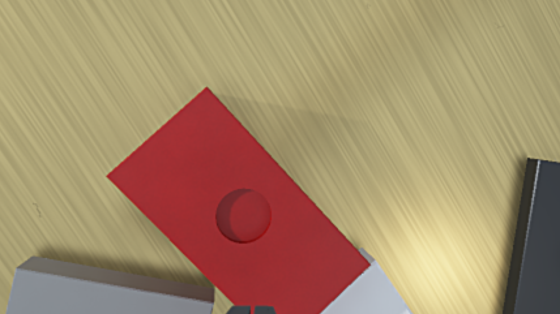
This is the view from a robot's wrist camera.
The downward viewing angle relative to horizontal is 83°.
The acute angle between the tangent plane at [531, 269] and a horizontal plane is 0°.
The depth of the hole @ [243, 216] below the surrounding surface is 0.003 m.
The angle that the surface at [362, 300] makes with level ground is 0°.
